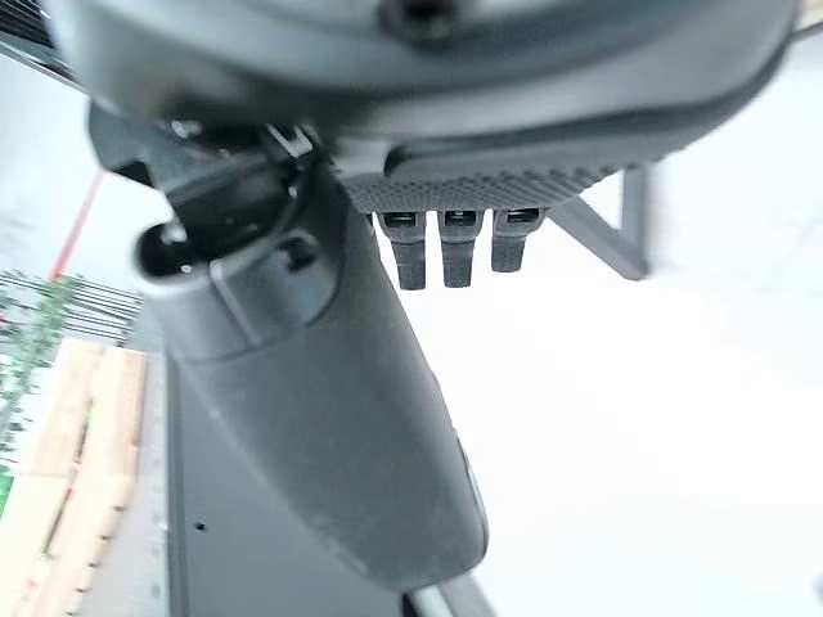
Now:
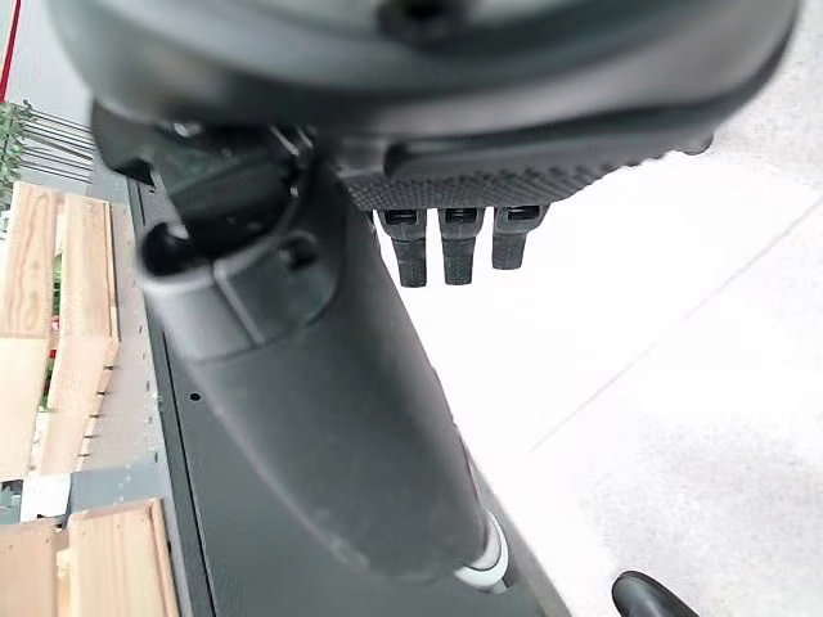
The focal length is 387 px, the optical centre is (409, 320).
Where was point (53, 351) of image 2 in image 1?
[70, 493]
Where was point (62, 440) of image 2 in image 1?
[55, 593]
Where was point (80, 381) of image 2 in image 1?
[90, 524]
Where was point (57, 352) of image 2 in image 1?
[74, 494]
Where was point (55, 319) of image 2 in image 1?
[78, 462]
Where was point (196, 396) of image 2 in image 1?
[201, 531]
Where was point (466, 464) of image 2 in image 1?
on the gripper
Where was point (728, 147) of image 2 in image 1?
[655, 274]
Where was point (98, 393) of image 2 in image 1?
[104, 538]
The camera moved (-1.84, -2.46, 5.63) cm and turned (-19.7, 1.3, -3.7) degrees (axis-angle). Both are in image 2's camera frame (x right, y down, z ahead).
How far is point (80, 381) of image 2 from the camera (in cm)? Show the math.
Match in image 1: (90, 524)
Lens distortion: small
Corrected for the turn = (90, 524) rotated by (19.7, -1.3, 3.7) degrees = (101, 359)
Disparity in y = 359 - 381 = -22 px
Pixels from centre = 359 - 320 = 39 px
Depth = (focal length · move down - pixels from centre · move ahead) / disparity = (387 · (-2.46) - 39 · 5.63) / (-22) = (-952.02 - 219.57) / (-22) = -1171.59 / (-22) = 53.3 cm
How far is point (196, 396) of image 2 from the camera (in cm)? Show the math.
Match in image 1: (201, 531)
Lens distortion: small
Corrected for the turn = (201, 531) rotated by (19.7, -1.3, 3.7) degrees = (205, 370)
Disparity in y = 370 - 396 = -26 px
Pixels from centre = 370 - 320 = 50 px
Depth = (focal length · move down - pixels from centre · move ahead) / disparity = (387 · (-2.46) - 50 · 5.63) / (-26) = (-952.02 - 281.5) / (-26) = -1233.52 / (-26) = 47.4 cm
